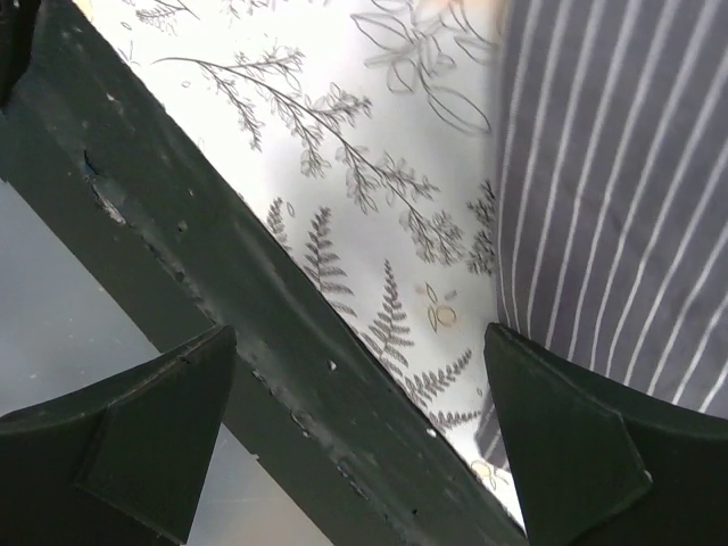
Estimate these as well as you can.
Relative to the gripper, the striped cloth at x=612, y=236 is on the right.
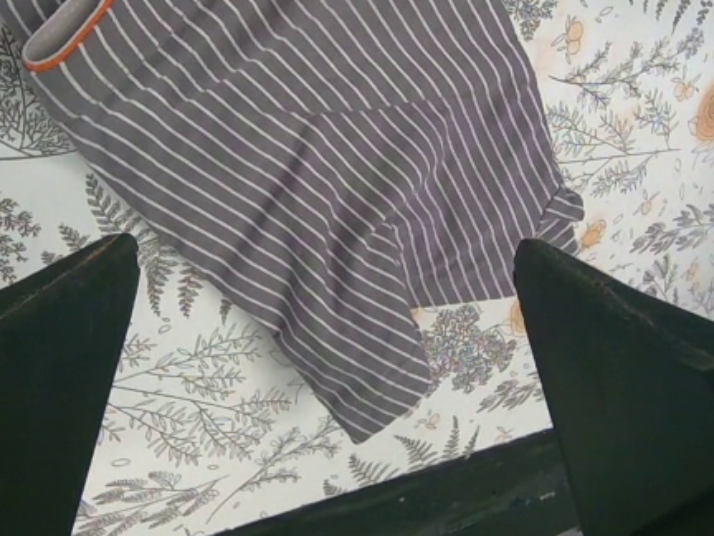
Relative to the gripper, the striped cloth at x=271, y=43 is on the left.
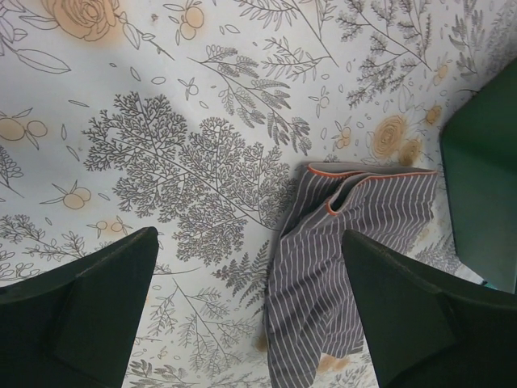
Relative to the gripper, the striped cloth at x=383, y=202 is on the right.
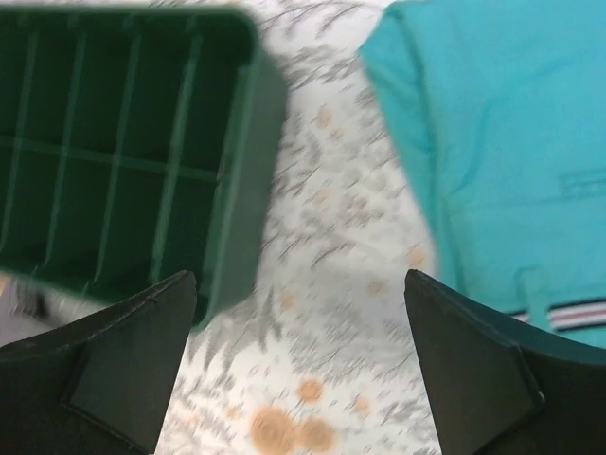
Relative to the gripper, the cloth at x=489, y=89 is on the right.
